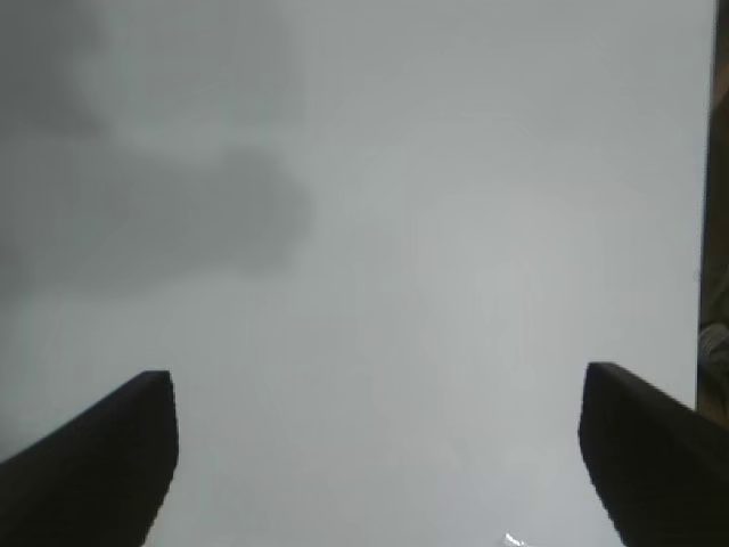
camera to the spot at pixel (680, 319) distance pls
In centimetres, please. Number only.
33.6
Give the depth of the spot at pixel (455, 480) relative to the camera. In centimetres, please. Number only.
34.0
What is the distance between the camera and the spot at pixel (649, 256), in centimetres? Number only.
32.8
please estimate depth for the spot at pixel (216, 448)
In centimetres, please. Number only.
32.4
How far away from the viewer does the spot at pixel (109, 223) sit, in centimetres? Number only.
29.8
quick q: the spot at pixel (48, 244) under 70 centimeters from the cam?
yes
